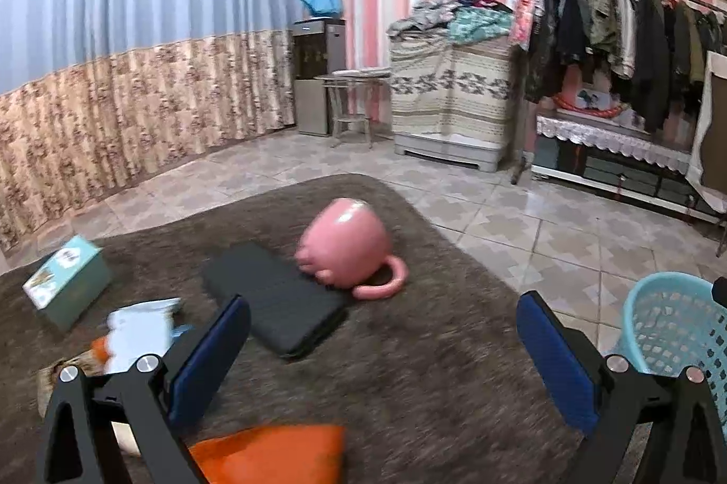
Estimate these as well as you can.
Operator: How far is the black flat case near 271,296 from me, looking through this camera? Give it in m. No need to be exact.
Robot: 0.28 m
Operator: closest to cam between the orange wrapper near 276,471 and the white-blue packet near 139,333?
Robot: the orange wrapper
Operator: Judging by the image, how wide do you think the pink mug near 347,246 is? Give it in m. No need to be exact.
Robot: 0.10 m
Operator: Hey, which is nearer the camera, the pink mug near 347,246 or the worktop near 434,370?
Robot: the worktop
